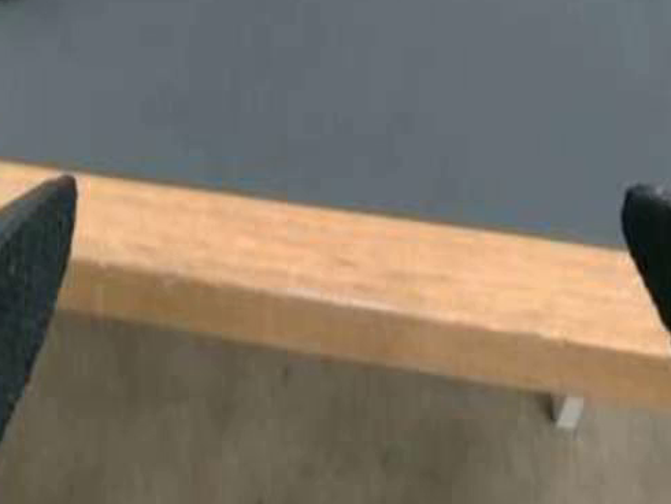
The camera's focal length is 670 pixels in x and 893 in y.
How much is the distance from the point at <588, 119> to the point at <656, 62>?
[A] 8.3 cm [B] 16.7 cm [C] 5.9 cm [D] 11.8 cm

C

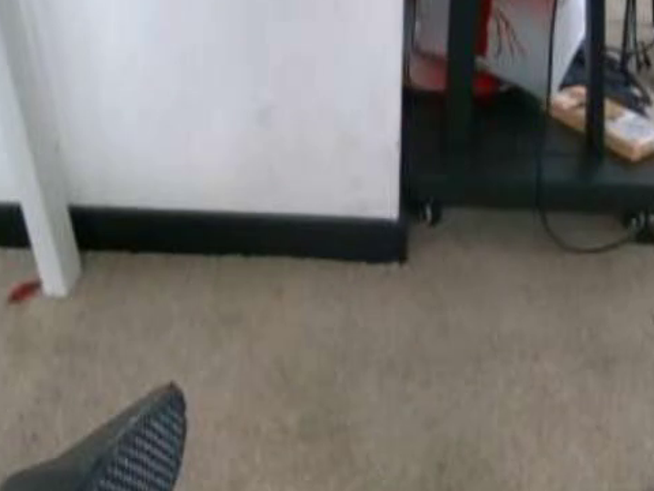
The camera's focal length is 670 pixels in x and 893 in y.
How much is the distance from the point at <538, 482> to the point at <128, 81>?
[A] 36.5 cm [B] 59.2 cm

B

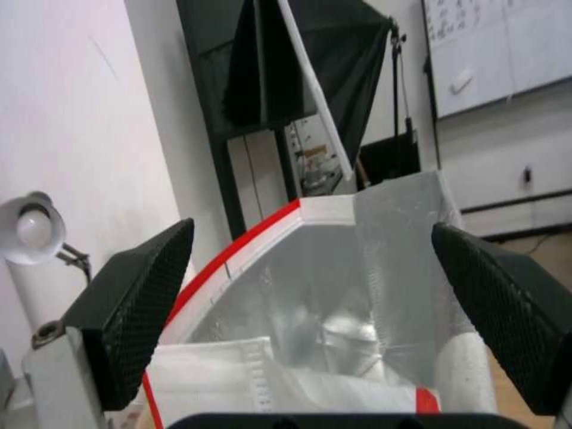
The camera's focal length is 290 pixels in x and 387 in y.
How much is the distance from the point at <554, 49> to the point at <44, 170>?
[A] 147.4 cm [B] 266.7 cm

B

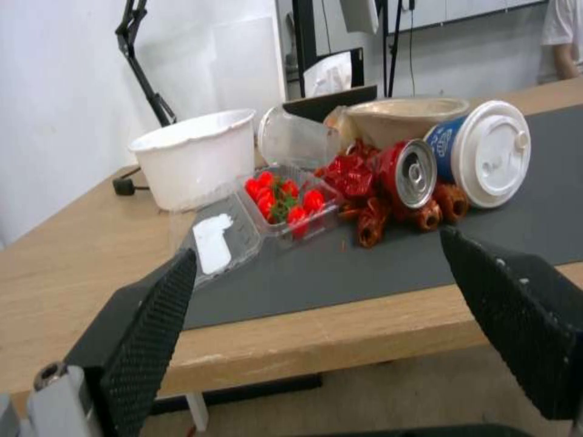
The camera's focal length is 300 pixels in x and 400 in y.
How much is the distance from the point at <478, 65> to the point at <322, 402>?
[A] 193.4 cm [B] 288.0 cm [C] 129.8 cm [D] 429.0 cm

B

